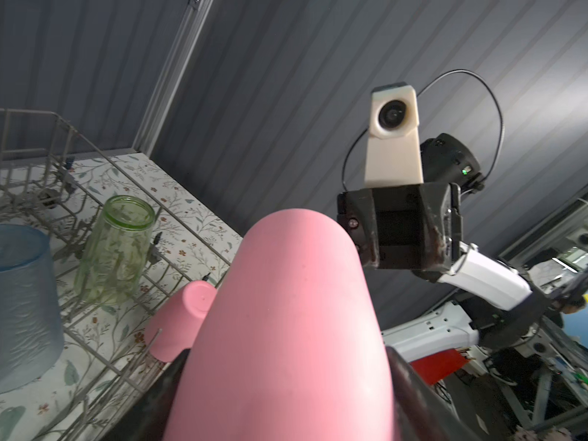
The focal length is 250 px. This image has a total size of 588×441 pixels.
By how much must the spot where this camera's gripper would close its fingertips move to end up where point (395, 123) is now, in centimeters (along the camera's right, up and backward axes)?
(7.9, 11.9, -9.4)

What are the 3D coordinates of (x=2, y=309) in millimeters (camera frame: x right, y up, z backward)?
(-253, -73, -205)

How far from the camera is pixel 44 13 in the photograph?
1.267ft

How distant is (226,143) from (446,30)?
23.34 inches

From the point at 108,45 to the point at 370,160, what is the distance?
0.621 metres

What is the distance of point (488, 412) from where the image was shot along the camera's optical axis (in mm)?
2526

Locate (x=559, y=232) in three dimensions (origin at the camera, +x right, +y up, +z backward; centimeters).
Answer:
(63.9, -2.6, -61.8)

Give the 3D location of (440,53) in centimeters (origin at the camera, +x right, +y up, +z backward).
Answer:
(33.1, 35.5, -57.1)

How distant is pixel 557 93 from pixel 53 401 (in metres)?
1.011

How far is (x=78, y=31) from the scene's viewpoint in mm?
441

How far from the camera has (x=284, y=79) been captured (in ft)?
2.128

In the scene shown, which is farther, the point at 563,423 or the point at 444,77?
the point at 563,423

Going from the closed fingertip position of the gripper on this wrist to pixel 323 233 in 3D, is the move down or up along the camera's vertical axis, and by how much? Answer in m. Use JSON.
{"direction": "up", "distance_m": 0.045}

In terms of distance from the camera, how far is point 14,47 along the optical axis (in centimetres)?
38.0

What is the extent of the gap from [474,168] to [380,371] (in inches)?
10.08

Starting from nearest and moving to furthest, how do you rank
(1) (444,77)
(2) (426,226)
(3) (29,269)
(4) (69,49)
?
(2) (426,226) → (3) (29,269) → (4) (69,49) → (1) (444,77)

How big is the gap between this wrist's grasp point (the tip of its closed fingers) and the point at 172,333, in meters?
0.292

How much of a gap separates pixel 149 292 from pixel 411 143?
0.479 m

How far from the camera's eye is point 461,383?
7.872 ft

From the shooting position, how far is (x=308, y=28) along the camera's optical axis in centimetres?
60.3

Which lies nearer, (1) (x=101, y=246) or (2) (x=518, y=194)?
(1) (x=101, y=246)

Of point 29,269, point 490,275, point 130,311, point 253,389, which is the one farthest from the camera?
point 130,311

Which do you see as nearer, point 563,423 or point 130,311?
point 130,311

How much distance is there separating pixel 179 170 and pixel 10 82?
16.21 inches

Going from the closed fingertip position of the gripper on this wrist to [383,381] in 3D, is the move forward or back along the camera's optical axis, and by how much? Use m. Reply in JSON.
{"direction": "back", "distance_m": 0.030}

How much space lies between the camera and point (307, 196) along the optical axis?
2.407 feet

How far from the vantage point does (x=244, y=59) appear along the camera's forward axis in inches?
25.65
